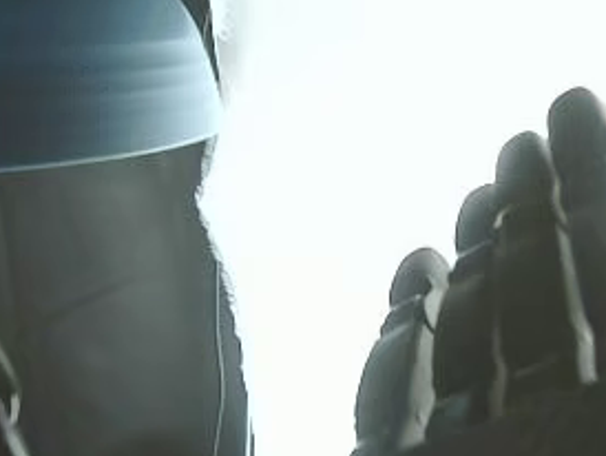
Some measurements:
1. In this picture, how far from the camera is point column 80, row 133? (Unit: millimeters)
211 mm.
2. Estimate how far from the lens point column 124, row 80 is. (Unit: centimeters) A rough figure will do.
It's 22 cm away.
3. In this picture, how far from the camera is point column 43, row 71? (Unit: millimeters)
207 mm from the camera.
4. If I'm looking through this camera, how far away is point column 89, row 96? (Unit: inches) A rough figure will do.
That's 8 in.
